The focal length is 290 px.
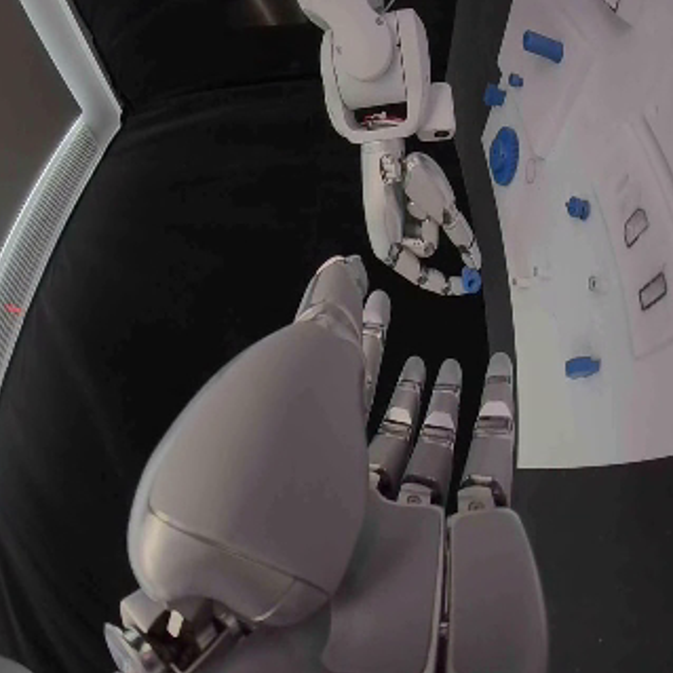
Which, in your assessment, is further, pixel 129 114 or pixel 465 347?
pixel 129 114

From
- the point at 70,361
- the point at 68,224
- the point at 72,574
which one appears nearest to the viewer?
the point at 72,574

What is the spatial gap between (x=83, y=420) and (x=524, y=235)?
934mm

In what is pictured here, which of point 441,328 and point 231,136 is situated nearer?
point 441,328

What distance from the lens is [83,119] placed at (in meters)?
0.877

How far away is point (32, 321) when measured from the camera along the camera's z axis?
0.672m

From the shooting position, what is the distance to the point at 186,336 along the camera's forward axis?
2.044ft

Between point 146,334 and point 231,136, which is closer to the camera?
point 146,334

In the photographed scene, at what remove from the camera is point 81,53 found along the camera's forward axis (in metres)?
0.748

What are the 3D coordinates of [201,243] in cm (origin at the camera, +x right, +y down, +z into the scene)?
(-37.0, -20.4, 72.2)

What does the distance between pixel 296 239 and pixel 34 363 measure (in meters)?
0.931

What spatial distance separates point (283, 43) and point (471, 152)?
941 mm

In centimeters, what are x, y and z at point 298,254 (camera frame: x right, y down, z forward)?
(-9.1, -15.9, 68.5)

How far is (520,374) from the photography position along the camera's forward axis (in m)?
0.267

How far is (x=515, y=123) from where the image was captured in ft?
0.876

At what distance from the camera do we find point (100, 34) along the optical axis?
78.1cm

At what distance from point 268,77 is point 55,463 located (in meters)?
1.374

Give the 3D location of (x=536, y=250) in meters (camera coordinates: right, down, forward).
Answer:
(0.204, -0.064, 0.251)

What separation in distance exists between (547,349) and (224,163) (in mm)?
948

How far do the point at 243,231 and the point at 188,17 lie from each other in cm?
91.2

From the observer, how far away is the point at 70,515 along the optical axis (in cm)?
46.6

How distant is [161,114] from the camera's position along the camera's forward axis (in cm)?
104.1

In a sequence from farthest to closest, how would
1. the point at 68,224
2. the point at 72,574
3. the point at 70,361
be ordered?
the point at 68,224, the point at 70,361, the point at 72,574
